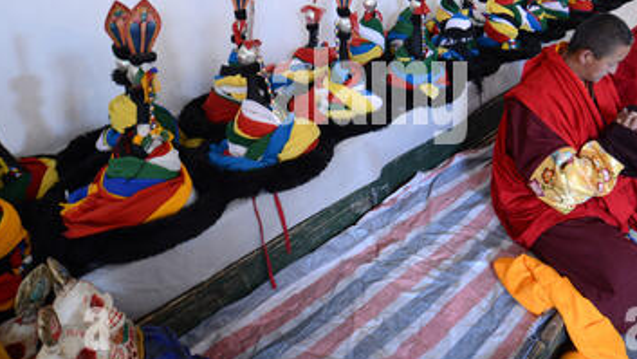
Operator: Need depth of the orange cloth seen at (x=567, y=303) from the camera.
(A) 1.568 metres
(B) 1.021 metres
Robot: A
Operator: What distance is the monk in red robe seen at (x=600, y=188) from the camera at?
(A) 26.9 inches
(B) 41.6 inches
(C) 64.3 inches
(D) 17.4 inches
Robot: C
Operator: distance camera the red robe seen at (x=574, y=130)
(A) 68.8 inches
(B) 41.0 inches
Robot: A
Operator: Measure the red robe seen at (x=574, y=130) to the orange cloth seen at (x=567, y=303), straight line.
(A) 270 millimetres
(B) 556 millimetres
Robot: B
